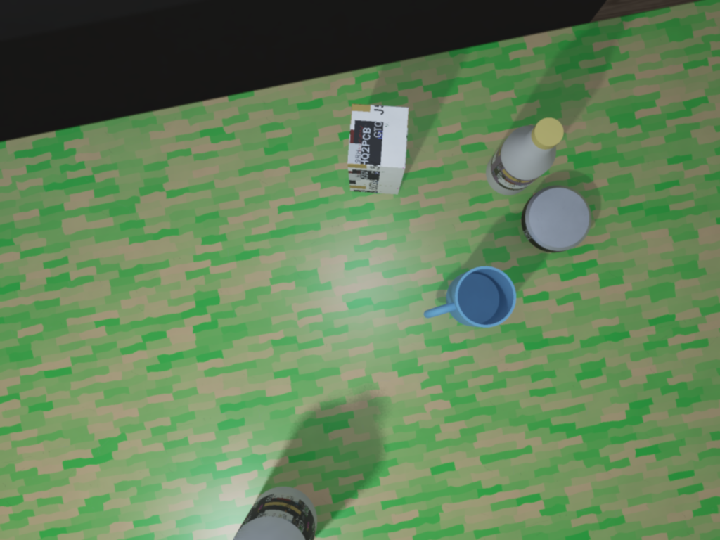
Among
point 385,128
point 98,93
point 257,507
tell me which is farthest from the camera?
point 98,93

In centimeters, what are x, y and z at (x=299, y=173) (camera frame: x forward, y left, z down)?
(105.5, 8.0, -12.8)

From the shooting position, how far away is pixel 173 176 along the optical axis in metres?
1.06

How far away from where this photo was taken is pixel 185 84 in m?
1.77

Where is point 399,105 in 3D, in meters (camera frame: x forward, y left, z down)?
(1.061, -0.052, -0.220)

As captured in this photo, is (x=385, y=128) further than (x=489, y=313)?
No

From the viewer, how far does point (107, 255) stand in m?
1.05

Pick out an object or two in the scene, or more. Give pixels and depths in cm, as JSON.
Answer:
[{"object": "bottle", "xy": [524, 156], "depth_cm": 88.5}, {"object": "mug", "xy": [479, 298], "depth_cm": 104.0}]

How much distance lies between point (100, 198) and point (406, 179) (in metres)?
0.41

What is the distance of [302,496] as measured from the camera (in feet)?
3.32

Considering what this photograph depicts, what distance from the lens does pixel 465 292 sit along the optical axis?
1.04 metres

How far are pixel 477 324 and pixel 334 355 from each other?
0.21 meters

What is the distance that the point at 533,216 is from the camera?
3.331 ft

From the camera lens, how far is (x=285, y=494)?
0.98 meters

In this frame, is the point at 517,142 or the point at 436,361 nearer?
the point at 517,142

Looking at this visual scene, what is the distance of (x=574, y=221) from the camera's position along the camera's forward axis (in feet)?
3.33

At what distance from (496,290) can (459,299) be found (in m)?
0.05

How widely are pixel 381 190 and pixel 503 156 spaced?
0.572ft
